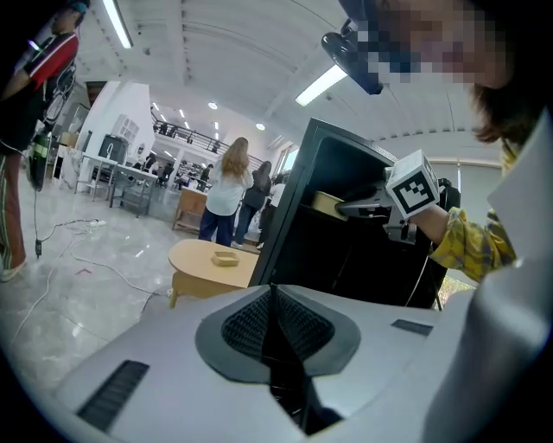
Operator: Which one is less deep in the scene, the fridge at (346, 259) or the low round wooden table at (212, 259)?
Robot: the fridge
Operator: Which one is less deep in the scene, point (191, 216) or point (311, 202)?
Robot: point (311, 202)
Operator: Which one is less deep in the scene, point (177, 210) or point (302, 121)?
Robot: point (177, 210)
Operator: Which one is less deep in the scene, point (173, 259) or point (215, 260)?
Robot: point (173, 259)
Operator: So how far is the low round wooden table at (212, 259) from the fridge at (346, 259) in centimetres? Roughly is fine. Don't use digits.
Robot: seventy-three centimetres
Operator: Check whether the distance from the camera to point (361, 169) exceeds 11 centimetres.
Robot: yes
